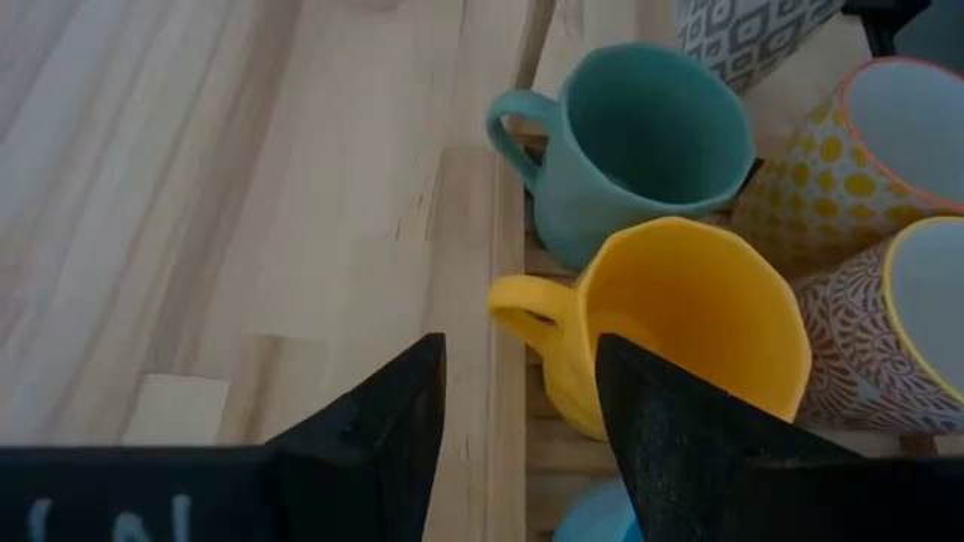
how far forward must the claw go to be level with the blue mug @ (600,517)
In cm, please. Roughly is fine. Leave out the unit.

5

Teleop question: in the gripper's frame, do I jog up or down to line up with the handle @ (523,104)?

up

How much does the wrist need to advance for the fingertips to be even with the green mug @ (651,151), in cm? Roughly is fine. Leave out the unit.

18

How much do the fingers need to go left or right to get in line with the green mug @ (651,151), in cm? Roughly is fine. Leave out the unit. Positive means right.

8

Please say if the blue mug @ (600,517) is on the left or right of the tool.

right

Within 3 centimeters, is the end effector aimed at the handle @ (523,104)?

No

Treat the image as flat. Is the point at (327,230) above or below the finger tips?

Above

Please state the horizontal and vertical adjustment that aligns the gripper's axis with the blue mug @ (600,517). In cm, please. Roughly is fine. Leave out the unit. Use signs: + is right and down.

(4, 10)

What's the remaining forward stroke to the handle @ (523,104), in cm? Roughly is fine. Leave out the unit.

14

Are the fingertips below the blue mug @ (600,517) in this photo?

No

